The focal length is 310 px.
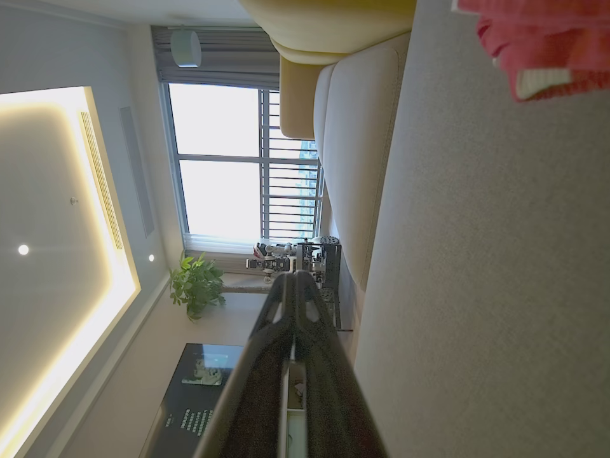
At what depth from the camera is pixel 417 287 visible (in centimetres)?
27.7

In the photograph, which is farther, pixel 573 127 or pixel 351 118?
pixel 351 118

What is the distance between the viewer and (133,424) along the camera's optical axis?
2.518m

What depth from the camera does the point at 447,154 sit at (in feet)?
0.770

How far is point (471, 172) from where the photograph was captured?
199 mm

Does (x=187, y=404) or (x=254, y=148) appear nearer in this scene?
(x=187, y=404)

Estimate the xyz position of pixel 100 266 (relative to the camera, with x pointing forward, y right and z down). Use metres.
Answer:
(3.075, -2.095, 0.378)

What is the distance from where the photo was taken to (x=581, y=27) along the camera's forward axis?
0.387ft

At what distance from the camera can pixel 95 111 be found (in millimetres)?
2883

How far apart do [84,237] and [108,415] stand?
165.3 cm

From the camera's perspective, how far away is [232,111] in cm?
407.7

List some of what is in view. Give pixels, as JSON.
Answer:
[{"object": "garment", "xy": [576, 44]}]

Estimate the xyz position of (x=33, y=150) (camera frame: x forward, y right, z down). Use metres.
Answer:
(2.279, -2.061, -0.602)

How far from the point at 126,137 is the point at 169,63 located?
992 millimetres

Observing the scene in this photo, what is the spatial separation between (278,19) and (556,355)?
2.435ft

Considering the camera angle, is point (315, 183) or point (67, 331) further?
point (315, 183)

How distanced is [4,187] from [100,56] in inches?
68.08

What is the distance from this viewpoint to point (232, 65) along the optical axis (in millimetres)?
3635
